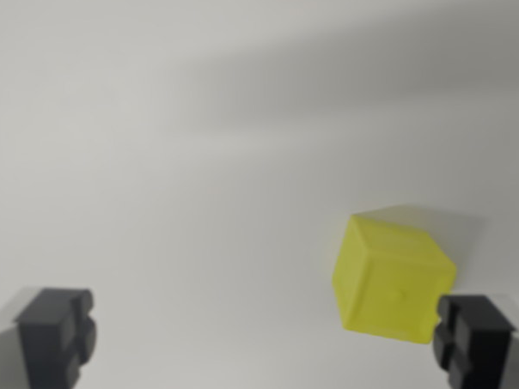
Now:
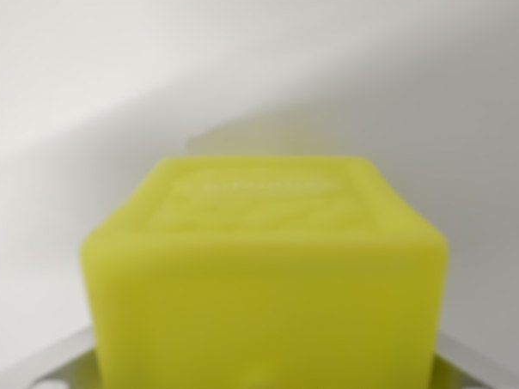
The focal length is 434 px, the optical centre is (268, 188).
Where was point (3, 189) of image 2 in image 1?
[271, 216]
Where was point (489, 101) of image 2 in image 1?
[484, 224]
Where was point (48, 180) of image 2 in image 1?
[292, 216]
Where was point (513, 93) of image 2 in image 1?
[495, 222]
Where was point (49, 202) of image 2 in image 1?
[288, 225]
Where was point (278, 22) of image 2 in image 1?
[409, 176]
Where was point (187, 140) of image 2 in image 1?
[357, 213]
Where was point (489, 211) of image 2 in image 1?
[474, 268]
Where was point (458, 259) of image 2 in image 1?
[456, 285]
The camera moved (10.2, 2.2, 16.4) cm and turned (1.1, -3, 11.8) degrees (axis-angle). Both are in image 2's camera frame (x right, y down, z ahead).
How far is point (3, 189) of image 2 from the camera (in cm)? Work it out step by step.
In image 1: (271, 216)
Lens distortion: small
Corrected for the turn = (271, 216) rotated by (-1.1, 3, -11.8) degrees = (300, 221)
Disparity in x = 300 - 3 = 297 px
Pixels from centre = 300 - 268 = 32 px
Depth = (focal length * move right - pixels from centre * move ahead) / disparity = (434 * 10.2 - 32 * 16.4) / 297 = (4426.8 - 524.8) / 297 = 3902 / 297 = 13.1 cm
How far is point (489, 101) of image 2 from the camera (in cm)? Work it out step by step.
In image 1: (484, 224)
Lens distortion: small
Corrected for the turn = (484, 224) rotated by (-1.1, 3, -11.8) degrees = (517, 185)
Disparity in y = 185 - 101 = 84 px
Pixels from centre = 185 - 188 = -3 px
Depth = (focal length * move down - pixels from centre * move ahead) / disparity = (434 * 2.2 - (-3) * 16.4) / 84 = (954.8 - (-49.2)) / 84 = 1004 / 84 = 12.0 cm
